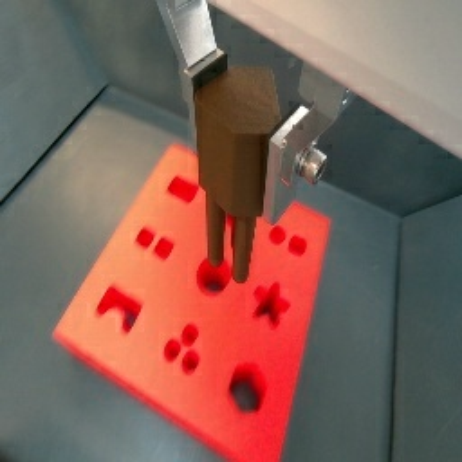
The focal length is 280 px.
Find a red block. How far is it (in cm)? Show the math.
Location: (174, 329)
Edges: (113, 237), (302, 353)
Size in the image = sqrt((302 - 113)^2 + (353 - 237)^2) = 222 px
Real size ≈ 22.5 cm
Distance = focal length * real size / size in the image = 280 * 22.5 / 222 = 28.4 cm
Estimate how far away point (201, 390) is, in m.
0.257
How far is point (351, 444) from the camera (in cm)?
29.0
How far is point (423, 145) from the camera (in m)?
0.353
